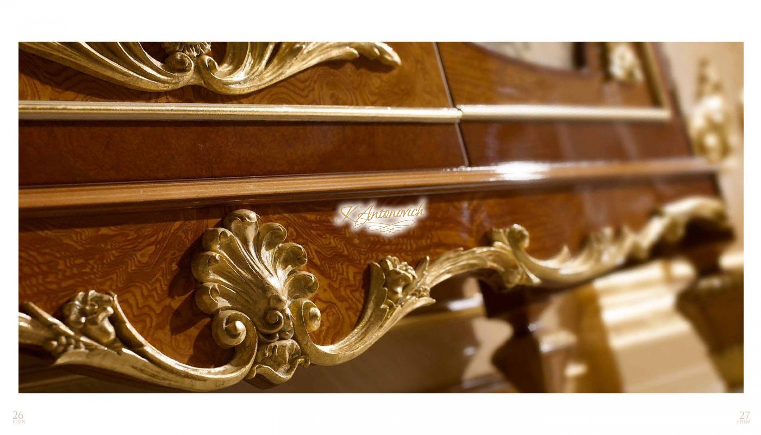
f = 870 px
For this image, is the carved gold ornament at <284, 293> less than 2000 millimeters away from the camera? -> Yes.
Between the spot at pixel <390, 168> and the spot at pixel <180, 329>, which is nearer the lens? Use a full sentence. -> Looking at the spot at pixel <180, 329> and the spot at pixel <390, 168>, the camera sits closer to the spot at pixel <180, 329>.
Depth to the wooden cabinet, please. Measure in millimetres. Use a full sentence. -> From the lens, the wooden cabinet is about 1053 millimeters away.
